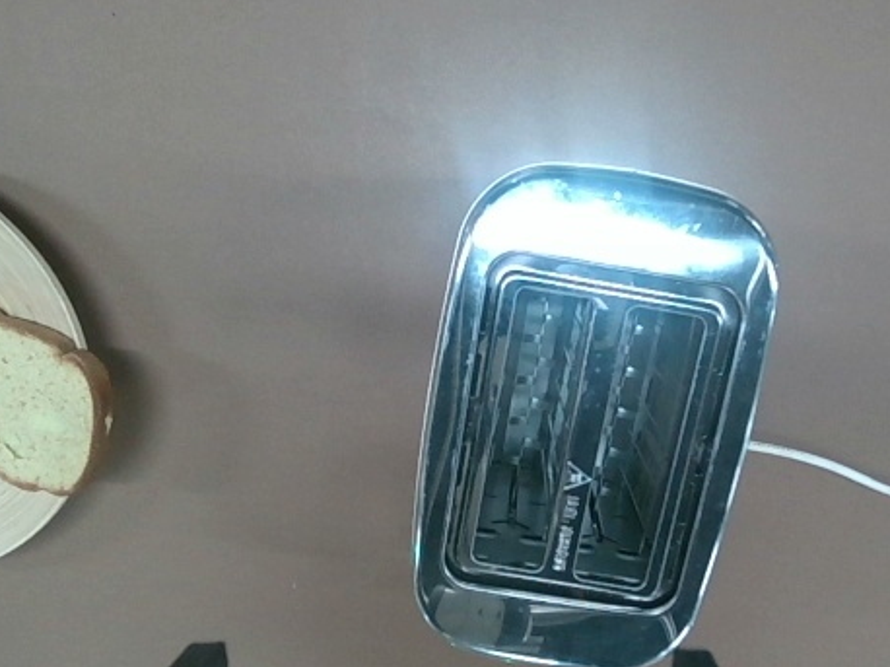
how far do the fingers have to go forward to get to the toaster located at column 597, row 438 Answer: Roughly 200 millimeters
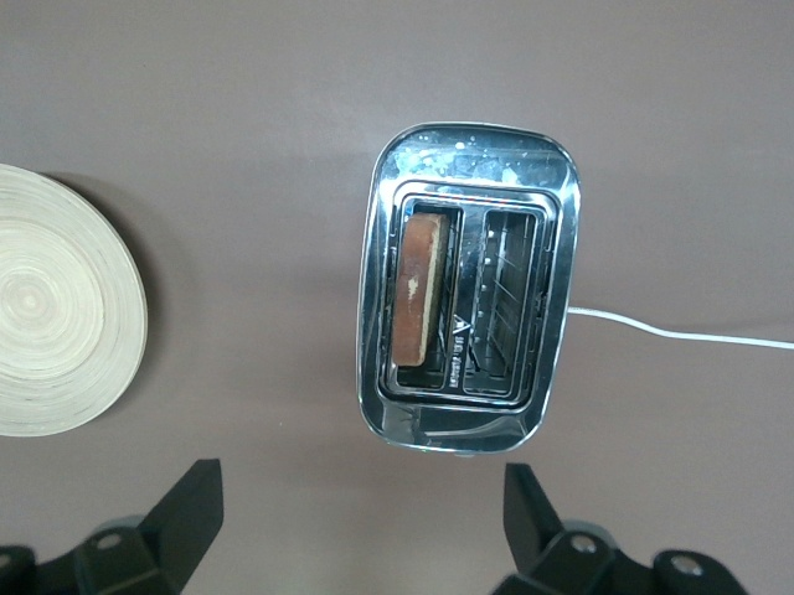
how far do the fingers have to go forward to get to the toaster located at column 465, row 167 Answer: Roughly 186 millimeters
